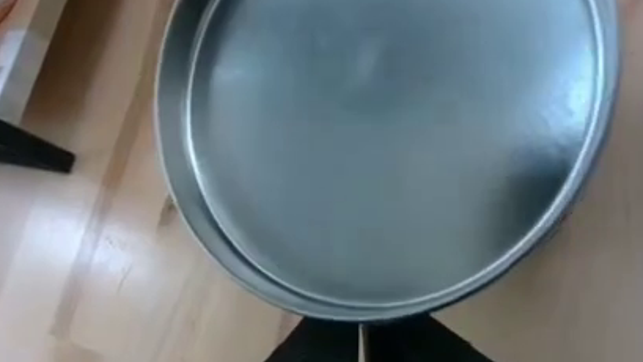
Which is nearer to us in this shot, the surface at (93, 326) or the surface at (461, 230)? Answer: Should be the surface at (461, 230).
Which is nearer to us in this shot, the surface at (106, 98) or the surface at (213, 109)? Answer: Should be the surface at (213, 109).
Which is nearer to us in this shot, the surface at (494, 173) or the surface at (106, 340)? Answer: Should be the surface at (494, 173).
Guess how far the surface at (445, 33) is from the lens. (in centimetres) No need to be exact. Answer: Looks like 9 cm.
how far between the surface at (461, 230) and the surface at (445, 33)
(in centimetres) No need to be exact. Answer: About 4 cm.
What's the 3D distance the surface at (93, 326) to the surface at (106, 98) in centimetres? No need to be exact. Answer: Somewhere around 12 cm.
What's the length of the vector from the surface at (213, 109) to the surface at (106, 340) in centimetres? No need to be exact. Answer: Around 15 cm, point to point.
